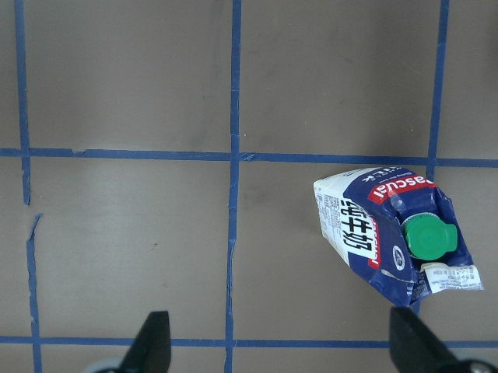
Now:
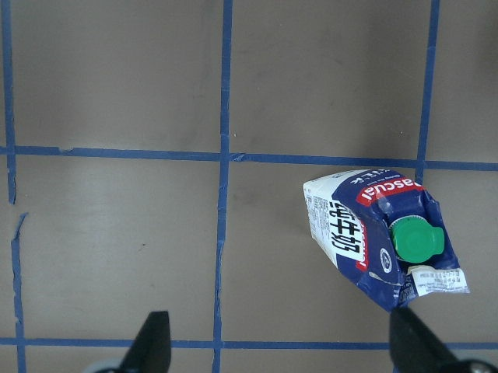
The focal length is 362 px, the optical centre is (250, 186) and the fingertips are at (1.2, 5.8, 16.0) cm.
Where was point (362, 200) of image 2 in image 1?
[374, 197]
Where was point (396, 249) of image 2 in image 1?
[409, 247]
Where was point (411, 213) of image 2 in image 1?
[423, 210]
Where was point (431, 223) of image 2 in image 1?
[444, 220]
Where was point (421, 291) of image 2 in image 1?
[434, 288]
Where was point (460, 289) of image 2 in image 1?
[474, 286]
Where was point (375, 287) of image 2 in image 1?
[388, 285]
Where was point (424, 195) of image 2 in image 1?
[436, 192]
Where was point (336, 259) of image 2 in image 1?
[348, 257]
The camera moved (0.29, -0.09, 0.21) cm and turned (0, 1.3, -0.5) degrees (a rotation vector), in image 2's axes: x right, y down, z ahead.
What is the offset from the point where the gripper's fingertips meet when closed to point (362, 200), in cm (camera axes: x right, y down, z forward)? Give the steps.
In image 1: (374, 197)
Lens distortion: small
Without the rotation = (374, 197) rotated by (0, -1.3, 0.5) degrees = (365, 198)
Shift in x = 365 - 362 = 3 px, too small to triangulate
Depth ≈ 27.3 cm
Right of the camera = (x - centre x) * depth / focal length = (362 - 250) * 27.3 / 362 = 8.4 cm
Down from the camera = (y - centre y) * depth / focal length = (200 - 186) * 27.3 / 362 = 1.1 cm
Offset = (right, down, depth) - fingertips = (8.4, 1.1, 27.3) - (1.2, 5.8, 16.0) = (7.2, -4.7, 11.3) cm
Would the fingertips close on that exact spot? no
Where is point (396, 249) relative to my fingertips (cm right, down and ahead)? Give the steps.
In image 1: (409, 247)
Lens distortion: small
Without the rotation = (409, 247) rotated by (0, -1.3, 0.5) degrees = (399, 248)
Shift in x = 399 - 396 = 3 px, too small to triangulate
Depth ≈ 25.2 cm
Right of the camera = (x - centre x) * depth / focal length = (396 - 250) * 25.2 / 362 = 10.2 cm
Down from the camera = (y - centre y) * depth / focal length = (249 - 186) * 25.2 / 362 = 4.4 cm
Offset = (right, down, depth) - fingertips = (10.2, 4.4, 25.2) - (1.2, 5.8, 16.0) = (9.0, -1.4, 9.2) cm
Would the fingertips close on that exact spot? no
